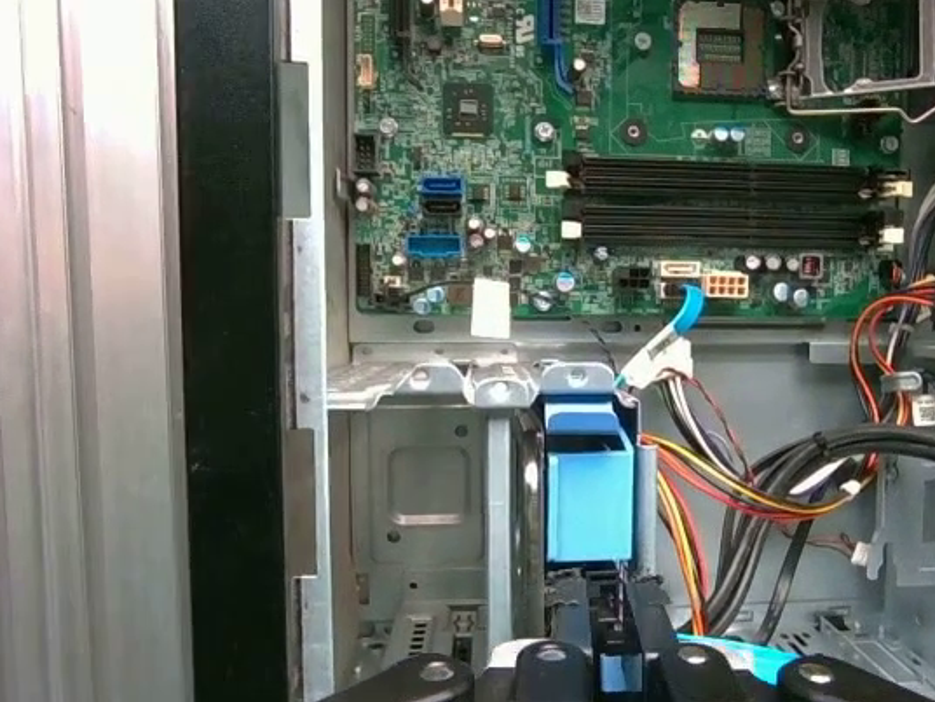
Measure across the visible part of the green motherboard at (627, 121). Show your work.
Real size ≈ 24.5 cm
Opposite edges: (354, 118), (898, 125)
Size in the image = √((898 - 354)² + (125 - 118)²) = 544 px
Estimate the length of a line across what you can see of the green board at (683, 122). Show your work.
Real size ≈ 24.4 cm
Opposite edges: (355, 121), (898, 124)
Size in the image = √((898 - 355)² + (124 - 121)²) = 543 px
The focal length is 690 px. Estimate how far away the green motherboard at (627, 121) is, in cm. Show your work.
Depth = focal length × real size / size in the image = 690 × 24.5 / 544 = 31.1 cm
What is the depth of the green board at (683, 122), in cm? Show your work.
Depth = focal length × real size / size in the image = 690 × 24.4 / 543 = 31.0 cm
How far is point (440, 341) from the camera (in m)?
0.309
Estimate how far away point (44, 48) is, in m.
0.294
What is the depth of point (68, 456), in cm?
30.5
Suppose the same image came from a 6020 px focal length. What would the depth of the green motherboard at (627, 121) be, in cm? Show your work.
Depth = focal length × real size / size in the image = 6020 × 24.5 / 544 = 271.1 cm
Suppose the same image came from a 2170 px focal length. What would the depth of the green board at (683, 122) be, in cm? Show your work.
Depth = focal length × real size / size in the image = 2170 × 24.4 / 543 = 97.5 cm
